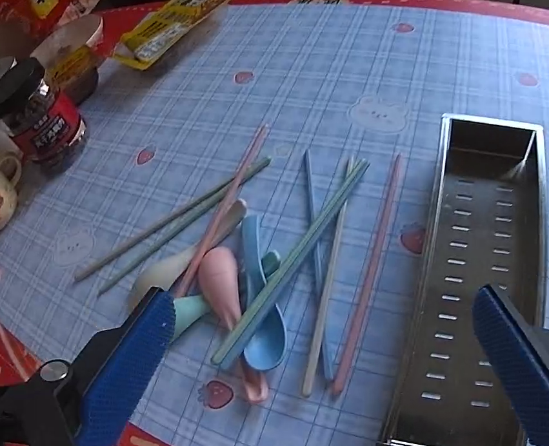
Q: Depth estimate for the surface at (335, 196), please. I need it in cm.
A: 35.2
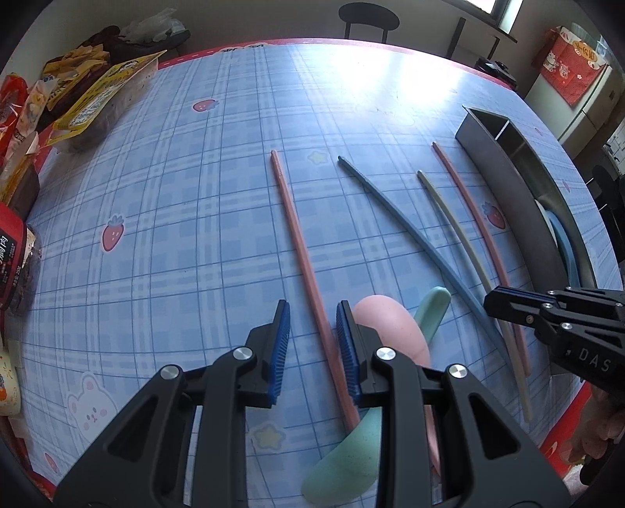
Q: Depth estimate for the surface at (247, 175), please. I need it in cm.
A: 16.5
